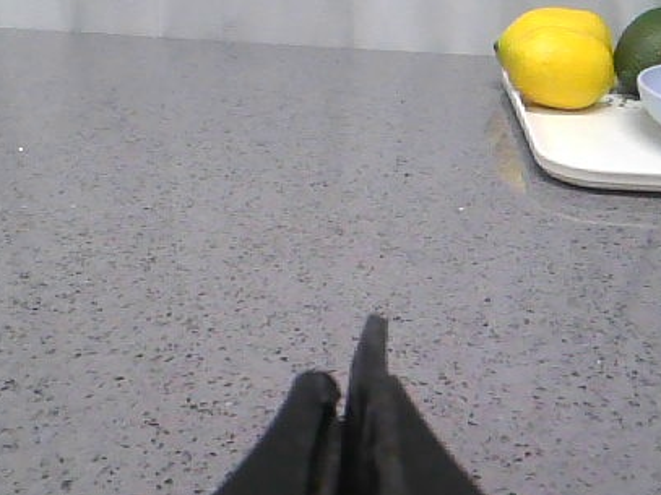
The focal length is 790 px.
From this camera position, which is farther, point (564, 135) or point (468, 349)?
point (564, 135)

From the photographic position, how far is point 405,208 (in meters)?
0.402

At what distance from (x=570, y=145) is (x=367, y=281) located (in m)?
0.237

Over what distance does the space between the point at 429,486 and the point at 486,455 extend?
0.155 metres

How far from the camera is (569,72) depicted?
1.788 feet

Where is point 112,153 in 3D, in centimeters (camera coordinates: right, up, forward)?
(-12.6, 5.5, 46.9)

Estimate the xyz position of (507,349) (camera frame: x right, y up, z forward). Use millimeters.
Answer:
(63, -37, 283)

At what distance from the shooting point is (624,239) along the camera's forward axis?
0.373m

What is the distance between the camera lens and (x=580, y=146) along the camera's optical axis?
0.501 m

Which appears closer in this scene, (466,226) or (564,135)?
(466,226)

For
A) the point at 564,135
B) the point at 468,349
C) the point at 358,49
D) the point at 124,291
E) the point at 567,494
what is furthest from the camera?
the point at 358,49

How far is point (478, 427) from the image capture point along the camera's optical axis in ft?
0.800

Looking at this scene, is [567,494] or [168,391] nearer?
[567,494]

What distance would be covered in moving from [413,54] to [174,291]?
1.623 ft

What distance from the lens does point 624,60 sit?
603mm

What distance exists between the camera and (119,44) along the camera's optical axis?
0.736 meters

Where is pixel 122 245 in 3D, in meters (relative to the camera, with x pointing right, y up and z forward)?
(-0.092, 0.001, 0.357)

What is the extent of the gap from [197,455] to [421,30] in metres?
0.603

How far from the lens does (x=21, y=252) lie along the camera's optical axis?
348 millimetres

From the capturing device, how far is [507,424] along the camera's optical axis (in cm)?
24.6

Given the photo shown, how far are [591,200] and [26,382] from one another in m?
0.291

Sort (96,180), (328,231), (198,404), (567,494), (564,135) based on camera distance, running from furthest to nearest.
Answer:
1. (564,135)
2. (96,180)
3. (328,231)
4. (198,404)
5. (567,494)

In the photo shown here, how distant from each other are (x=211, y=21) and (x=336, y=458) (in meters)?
0.704
